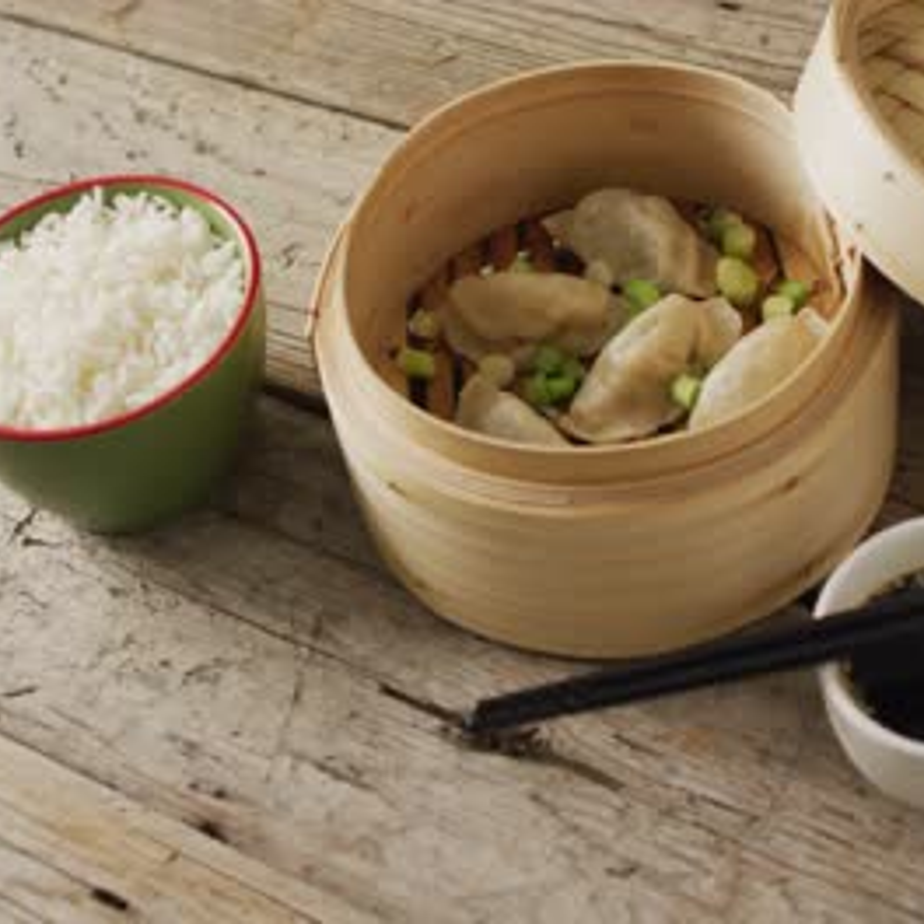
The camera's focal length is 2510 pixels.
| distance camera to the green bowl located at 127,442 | 77.8cm |
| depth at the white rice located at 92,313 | 79.8cm |
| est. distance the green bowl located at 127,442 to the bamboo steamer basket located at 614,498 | 15.8cm |
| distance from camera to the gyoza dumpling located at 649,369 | 79.6cm |
